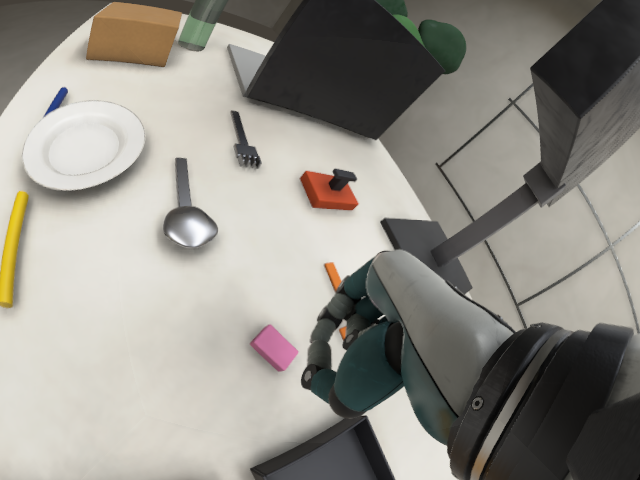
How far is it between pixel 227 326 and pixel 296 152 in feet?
1.068

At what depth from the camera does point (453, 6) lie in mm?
1606

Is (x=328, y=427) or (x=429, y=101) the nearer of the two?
(x=328, y=427)

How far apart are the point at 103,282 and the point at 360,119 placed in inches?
24.23

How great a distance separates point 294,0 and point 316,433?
6057mm

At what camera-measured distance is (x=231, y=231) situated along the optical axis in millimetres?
276

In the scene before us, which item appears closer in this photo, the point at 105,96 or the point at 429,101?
the point at 105,96

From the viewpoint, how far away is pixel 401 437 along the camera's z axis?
24.6 cm

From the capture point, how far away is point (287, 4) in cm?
374.8

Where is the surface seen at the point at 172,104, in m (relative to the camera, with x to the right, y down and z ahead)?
(-0.232, -0.213, 0.322)

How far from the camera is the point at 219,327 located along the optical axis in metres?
0.213

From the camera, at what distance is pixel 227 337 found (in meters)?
0.212

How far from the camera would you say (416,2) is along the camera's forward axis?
189.4 centimetres

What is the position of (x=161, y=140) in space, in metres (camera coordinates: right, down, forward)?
(-0.208, -0.131, 0.278)

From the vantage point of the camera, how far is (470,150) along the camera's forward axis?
180.9 centimetres

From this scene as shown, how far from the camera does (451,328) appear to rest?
0.070 metres

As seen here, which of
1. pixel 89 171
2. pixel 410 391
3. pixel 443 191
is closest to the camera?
pixel 410 391

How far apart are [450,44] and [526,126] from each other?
2.908ft

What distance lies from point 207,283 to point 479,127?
2.284 m

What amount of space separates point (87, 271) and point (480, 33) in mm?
2883

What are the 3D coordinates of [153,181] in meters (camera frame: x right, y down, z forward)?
(-0.187, -0.066, 0.244)

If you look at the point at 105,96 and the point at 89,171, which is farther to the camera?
the point at 105,96

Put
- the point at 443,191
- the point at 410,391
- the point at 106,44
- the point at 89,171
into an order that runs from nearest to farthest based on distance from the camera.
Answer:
the point at 410,391 → the point at 89,171 → the point at 106,44 → the point at 443,191
